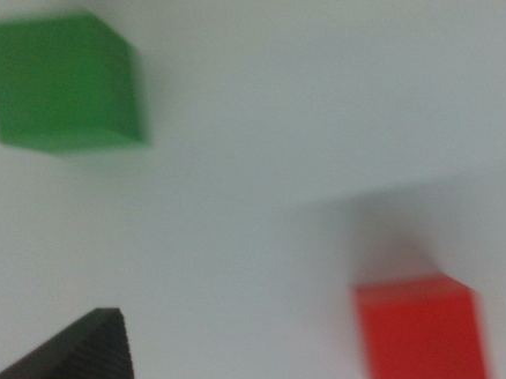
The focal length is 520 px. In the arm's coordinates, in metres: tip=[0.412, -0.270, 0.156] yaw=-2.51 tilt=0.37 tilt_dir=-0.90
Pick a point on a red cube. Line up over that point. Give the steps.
Red cube: at (417, 312)
Going straight down, the gripper lands at: (326, 263)
Error right in the image ≈ 0.035 m
Error up in the image ≈ -0.016 m
Image right, in the arm's axes = (cos(yaw), sin(yaw)) = (cos(-2.51), sin(-2.51)) = (-0.807, -0.590)
Image up, in the arm's axes = (-sin(yaw), cos(yaw)) = (0.590, -0.807)
Move = error right × image right + error up × image up = 0.035 × (-0.807, -0.590) + (-0.016) × (0.590, -0.807) = (-0.038, -0.008) m
New position = tip + move = (0.412, -0.270) + (-0.038, -0.008) = (0.374, -0.278) m
Length of the move = √((-0.038)² + (-0.008)²) = 0.039 m
Lined up before the move (within 0.02 m)? 0.039 ≥ 0.02, so no
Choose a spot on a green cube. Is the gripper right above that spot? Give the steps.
Green cube: at (60, 59)
Going straight down, the gripper lands at: (326, 263)
Error right in the image ≈ -0.101 m
Error up in the image ≈ 0.092 m
Image right, in the arm's axes = (cos(yaw), sin(yaw)) = (cos(-2.51), sin(-2.51)) = (-0.807, -0.590)
Image up, in the arm's axes = (-sin(yaw), cos(yaw)) = (0.590, -0.807)
Move = error right × image right + error up × image up = -0.101 × (-0.807, -0.590) + 0.092 × (0.590, -0.807) = (0.136, -0.015) m
New position = tip + move = (0.412, -0.270) + (0.136, -0.015) = (0.548, -0.285) m
Length of the move = √(0.136² + (-0.015)²) = 0.137 m
Lined up (within 0.02 m)? 0.137 ≥ 0.02, so no
